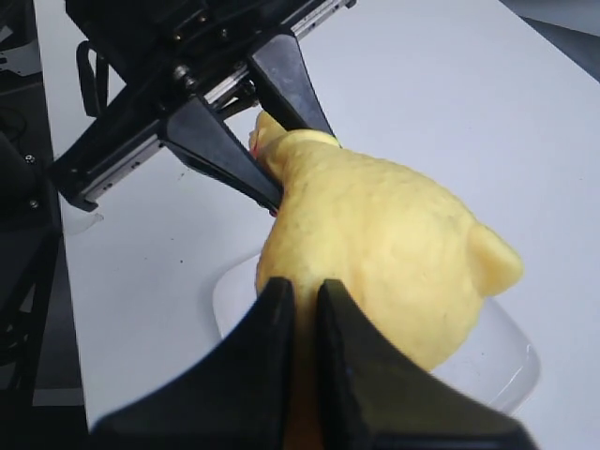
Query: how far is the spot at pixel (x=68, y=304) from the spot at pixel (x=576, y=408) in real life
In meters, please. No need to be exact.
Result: ~0.53 meters
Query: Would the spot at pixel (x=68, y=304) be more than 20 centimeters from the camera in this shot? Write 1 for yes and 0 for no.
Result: 1
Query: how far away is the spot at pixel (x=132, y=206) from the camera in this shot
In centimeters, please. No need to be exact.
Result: ~54 centimeters
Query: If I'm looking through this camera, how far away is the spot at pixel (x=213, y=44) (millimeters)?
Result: ~204 millimeters
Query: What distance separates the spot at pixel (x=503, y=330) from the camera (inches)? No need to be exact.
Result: ~17 inches
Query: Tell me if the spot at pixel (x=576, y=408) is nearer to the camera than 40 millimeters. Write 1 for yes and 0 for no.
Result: 0
